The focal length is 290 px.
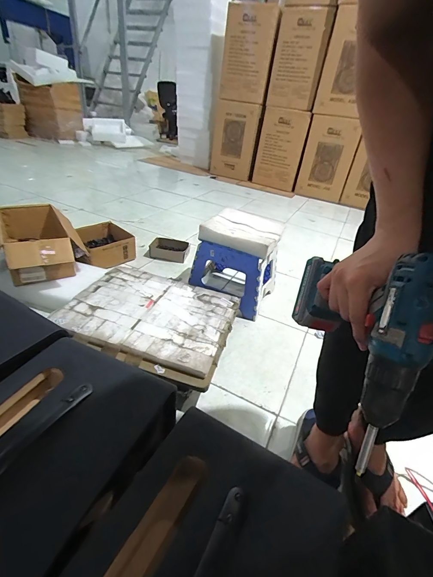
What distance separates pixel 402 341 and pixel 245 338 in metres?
0.749

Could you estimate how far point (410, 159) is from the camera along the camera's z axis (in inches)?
12.95

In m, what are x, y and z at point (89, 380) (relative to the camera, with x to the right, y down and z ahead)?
(-0.224, 0.162, 0.502)

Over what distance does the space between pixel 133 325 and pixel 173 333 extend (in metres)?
0.122

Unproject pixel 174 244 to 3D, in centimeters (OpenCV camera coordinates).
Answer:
(-21.9, -23.2, 149.4)

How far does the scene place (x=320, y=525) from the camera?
14.26 inches

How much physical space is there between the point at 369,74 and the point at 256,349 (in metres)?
0.805

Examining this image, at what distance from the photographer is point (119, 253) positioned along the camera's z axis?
4.349 ft

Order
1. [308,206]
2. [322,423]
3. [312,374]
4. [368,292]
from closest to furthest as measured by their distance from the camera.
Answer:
[368,292], [322,423], [312,374], [308,206]

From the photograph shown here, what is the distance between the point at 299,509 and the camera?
0.375m

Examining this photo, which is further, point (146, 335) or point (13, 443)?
point (146, 335)

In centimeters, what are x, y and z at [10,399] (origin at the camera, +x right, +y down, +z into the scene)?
(-33.9, 18.3, 47.2)

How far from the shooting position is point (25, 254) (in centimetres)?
92.8

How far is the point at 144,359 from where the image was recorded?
2.534 feet

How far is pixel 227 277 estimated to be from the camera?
4.530 ft

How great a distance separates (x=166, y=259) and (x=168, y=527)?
1.163 m

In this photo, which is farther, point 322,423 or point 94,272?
point 94,272

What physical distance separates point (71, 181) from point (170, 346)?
224.1 cm

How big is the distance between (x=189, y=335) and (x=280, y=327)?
408mm

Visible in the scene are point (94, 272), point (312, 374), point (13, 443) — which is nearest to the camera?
point (13, 443)

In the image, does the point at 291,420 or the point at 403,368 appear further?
the point at 291,420

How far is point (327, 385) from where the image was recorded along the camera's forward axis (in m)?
0.590

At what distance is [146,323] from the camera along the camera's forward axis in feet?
2.847
